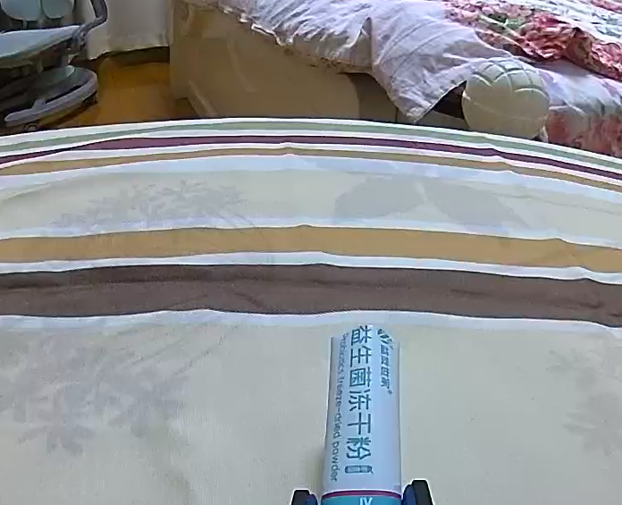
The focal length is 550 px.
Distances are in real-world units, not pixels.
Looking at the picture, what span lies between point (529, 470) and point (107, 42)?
2859mm

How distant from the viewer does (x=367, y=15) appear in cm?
66.4

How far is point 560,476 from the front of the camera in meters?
0.146

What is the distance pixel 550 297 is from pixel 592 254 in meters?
0.053

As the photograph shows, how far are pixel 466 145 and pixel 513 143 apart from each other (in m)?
0.042

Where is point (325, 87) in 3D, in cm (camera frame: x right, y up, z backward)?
(2.0, 27.8, -88.8)

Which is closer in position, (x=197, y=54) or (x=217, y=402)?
(x=217, y=402)

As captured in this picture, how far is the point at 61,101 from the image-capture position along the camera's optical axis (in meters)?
1.998

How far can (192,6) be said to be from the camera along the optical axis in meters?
1.709

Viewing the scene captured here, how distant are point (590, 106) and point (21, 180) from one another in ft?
2.078

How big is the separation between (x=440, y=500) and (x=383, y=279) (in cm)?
10.0

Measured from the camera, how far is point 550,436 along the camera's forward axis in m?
0.158

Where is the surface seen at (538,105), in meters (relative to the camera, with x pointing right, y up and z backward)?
(0.226, 0.161, -0.517)

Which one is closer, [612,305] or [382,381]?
[382,381]

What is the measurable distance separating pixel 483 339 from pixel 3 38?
2.347 meters

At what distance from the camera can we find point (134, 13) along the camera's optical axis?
8.145ft

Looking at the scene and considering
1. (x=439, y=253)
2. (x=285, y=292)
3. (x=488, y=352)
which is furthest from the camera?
(x=439, y=253)

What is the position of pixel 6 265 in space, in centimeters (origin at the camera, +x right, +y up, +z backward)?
(-13.7, 0.1, -22.2)

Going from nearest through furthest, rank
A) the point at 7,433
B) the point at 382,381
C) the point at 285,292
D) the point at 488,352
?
the point at 382,381
the point at 7,433
the point at 488,352
the point at 285,292

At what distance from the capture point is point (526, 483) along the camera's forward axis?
0.143 metres

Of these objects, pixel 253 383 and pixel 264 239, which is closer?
pixel 253 383

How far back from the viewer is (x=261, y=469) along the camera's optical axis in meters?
0.146

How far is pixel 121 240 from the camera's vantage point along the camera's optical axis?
0.238 metres
